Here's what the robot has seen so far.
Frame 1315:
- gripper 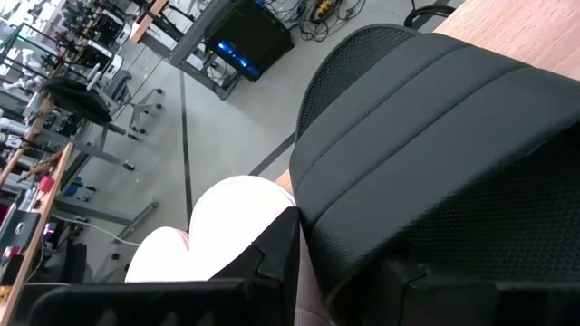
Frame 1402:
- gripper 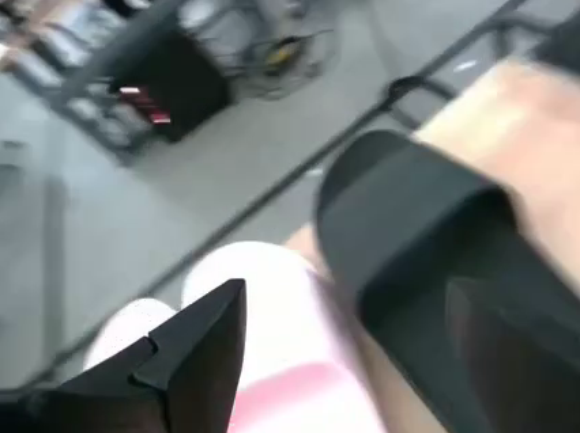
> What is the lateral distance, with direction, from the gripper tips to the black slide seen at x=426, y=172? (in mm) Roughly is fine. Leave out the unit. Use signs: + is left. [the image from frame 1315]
-26
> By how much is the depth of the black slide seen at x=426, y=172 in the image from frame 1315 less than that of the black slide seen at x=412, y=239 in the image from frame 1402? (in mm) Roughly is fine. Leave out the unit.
122
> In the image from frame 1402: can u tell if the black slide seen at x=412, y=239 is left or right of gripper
right
